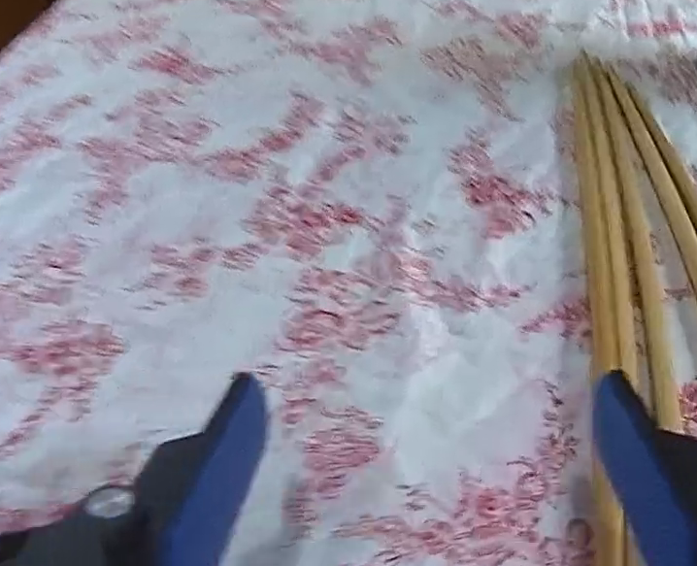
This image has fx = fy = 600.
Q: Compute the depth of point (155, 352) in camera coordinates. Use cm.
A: About 18.2 cm.
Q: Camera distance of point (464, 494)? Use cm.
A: About 14.5 cm.
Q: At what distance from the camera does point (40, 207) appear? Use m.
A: About 0.231 m.
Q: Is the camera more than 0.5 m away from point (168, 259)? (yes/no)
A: No.
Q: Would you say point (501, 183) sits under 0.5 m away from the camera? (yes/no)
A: Yes.
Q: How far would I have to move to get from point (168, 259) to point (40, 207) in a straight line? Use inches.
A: About 3.0 in.
